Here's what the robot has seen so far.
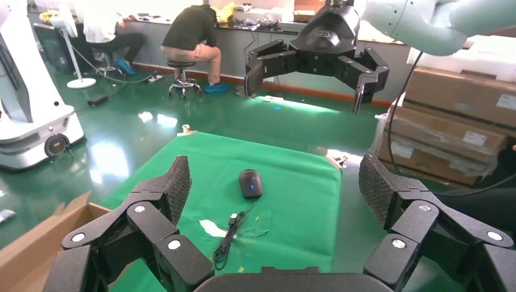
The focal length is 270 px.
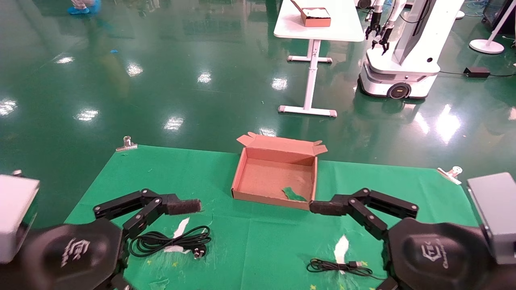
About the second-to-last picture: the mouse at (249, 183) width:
6.5 cm
